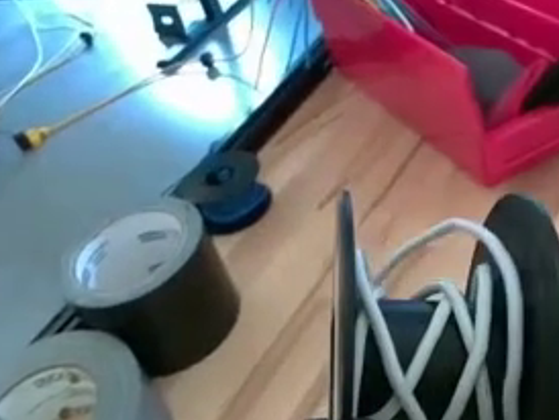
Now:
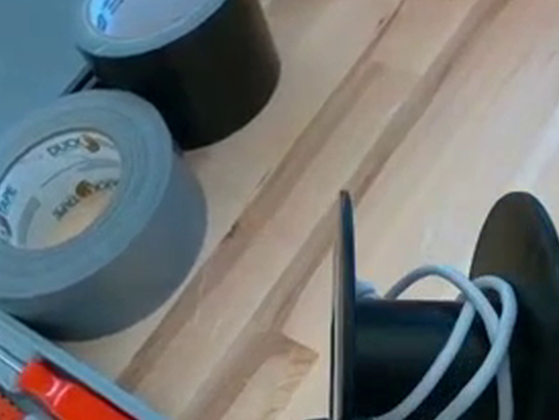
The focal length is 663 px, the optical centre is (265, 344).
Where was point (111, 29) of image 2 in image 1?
[93, 282]
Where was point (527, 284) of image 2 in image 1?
moved
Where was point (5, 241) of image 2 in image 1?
out of view
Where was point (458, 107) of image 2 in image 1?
hidden
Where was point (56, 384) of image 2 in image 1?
out of view
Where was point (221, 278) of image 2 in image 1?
out of view
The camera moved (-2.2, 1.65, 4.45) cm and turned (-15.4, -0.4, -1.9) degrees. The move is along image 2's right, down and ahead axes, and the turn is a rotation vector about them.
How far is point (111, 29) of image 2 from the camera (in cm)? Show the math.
Match in image 1: (93, 282)
Lens distortion: small
With the camera's turn undone = (93, 282) rotated by (15.4, 0.4, 1.9) degrees = (92, 87)
Disparity in y = 87 - 29 = 58 px
Pixels from centre = 87 - 344 = -257 px
Depth = (focal length · move down - pixels from centre · move ahead) / disparity = (663 · 1.65 - (-257) · 4.45) / 58 = (1093.95 - (-1143.65)) / 58 = 2237.6 / 58 = 38.6 cm
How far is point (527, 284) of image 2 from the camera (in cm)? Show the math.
Match in image 1: it moved, so can't triangulate
Depth by eye ≈ 12.8 cm
